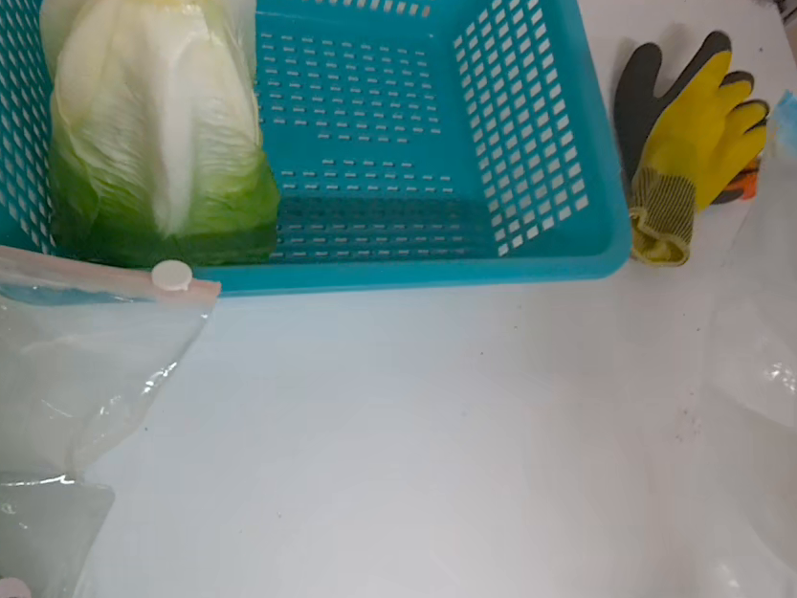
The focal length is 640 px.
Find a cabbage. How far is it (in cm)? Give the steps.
Position in the image: (161, 170)
Opposite edges: (51, 110), (255, 94)
Span in pixels = √((255 − 51)² + (110 − 94)²) = 205 px
Real span ≈ 8.4 cm
Depth = focal length × real span ÷ span in pixels = 640 × 8.4 ÷ 205 = 26.2 cm
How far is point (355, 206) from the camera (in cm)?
43.8
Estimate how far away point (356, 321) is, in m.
0.420
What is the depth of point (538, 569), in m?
0.424
